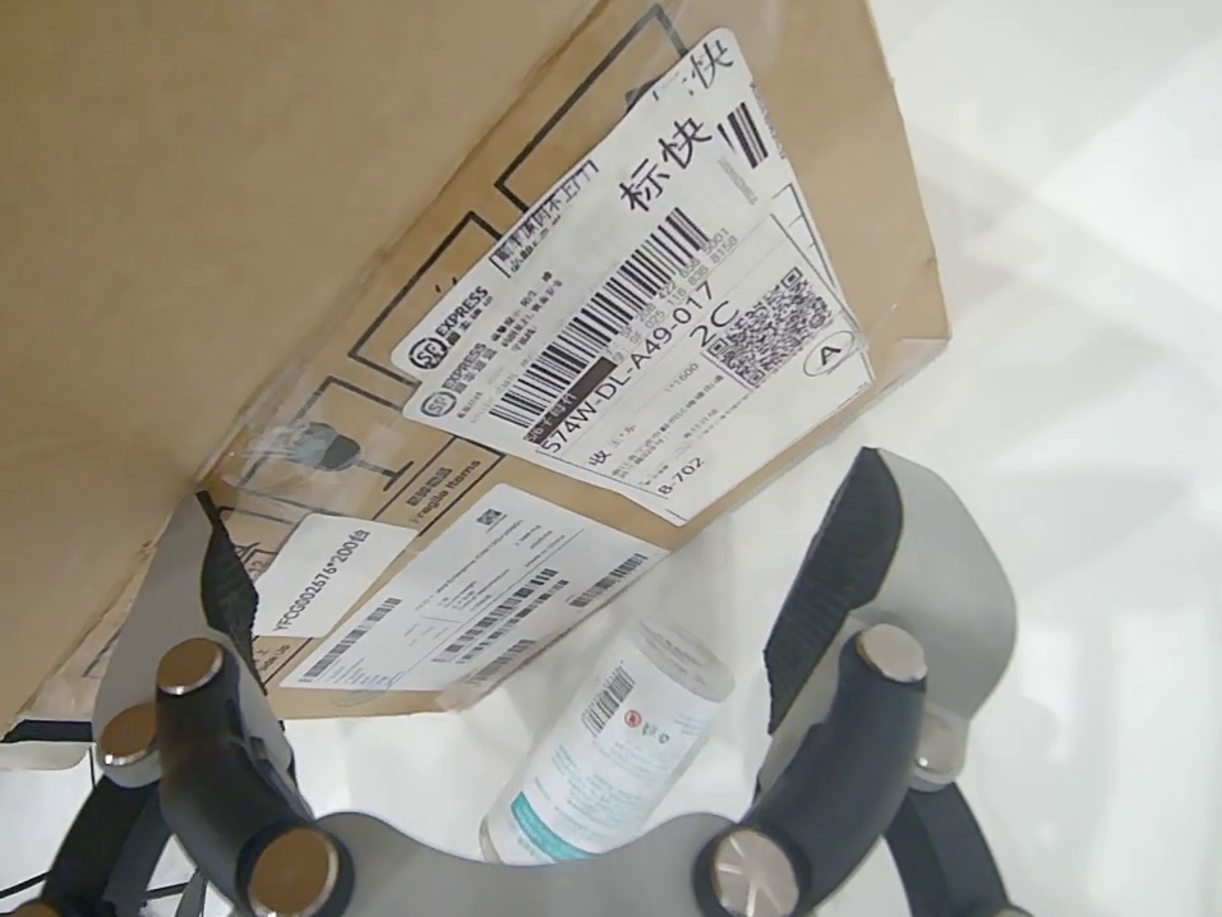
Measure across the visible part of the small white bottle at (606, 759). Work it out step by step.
Physical size ≈ 4.1 cm
Edges: (554, 724), (663, 799)
Size in pixels = √((663 - 554)² + (799 - 724)²) = 132 px
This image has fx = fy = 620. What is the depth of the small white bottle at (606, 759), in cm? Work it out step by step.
Depth = focal length × physical size / size in pixels = 620 × 4.1 / 132 = 19.3 cm
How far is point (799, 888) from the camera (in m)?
0.06
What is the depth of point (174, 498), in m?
0.11
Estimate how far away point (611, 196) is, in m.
0.10
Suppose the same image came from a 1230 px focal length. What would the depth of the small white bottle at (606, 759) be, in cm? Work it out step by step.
Depth = focal length × physical size / size in pixels = 1230 × 4.1 / 132 = 38.2 cm
